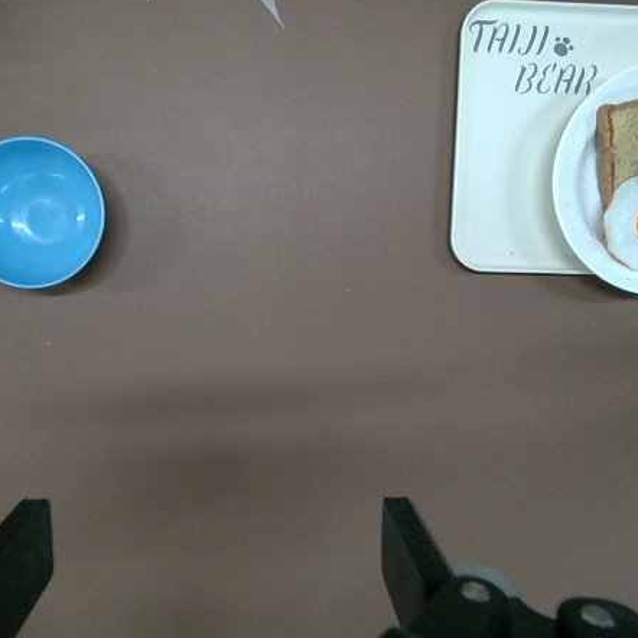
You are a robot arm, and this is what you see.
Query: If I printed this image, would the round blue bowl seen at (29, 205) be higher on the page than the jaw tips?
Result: Yes.
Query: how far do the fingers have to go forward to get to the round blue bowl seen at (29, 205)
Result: 38.2 centimeters or so.
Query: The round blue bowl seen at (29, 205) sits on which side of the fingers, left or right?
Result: The round blue bowl seen at (29, 205)? left.
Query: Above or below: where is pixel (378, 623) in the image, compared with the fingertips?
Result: In the image, pixel (378, 623) is below the fingertips.
